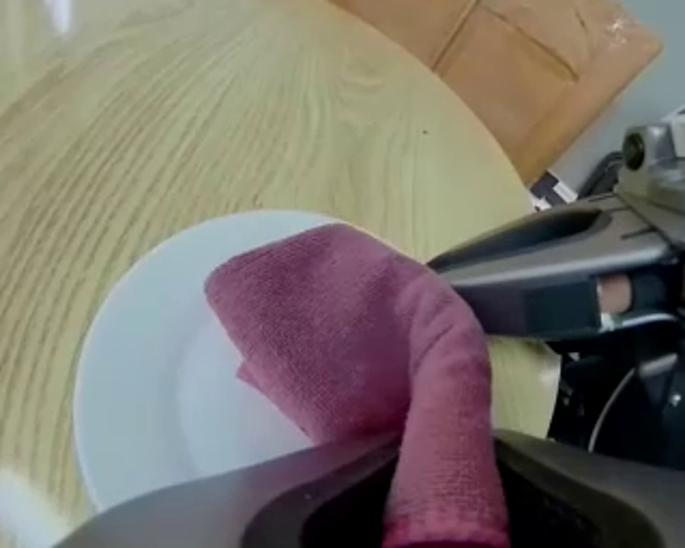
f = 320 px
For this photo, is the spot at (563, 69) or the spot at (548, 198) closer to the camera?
the spot at (563, 69)
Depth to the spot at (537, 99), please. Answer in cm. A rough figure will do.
around 64 cm
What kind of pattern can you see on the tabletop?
Wood grain
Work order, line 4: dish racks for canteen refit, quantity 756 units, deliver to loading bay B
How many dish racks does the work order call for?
The work order calls for 756 units.
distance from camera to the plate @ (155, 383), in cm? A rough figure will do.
around 10 cm
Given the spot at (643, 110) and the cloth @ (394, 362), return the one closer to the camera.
the cloth @ (394, 362)
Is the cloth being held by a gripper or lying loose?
Held by a gripper
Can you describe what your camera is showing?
A gripper is holding a pink cloth over a white plate on a round wooden table, with part of another robotic arm or gripper at the right.
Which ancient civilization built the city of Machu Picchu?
The Inca
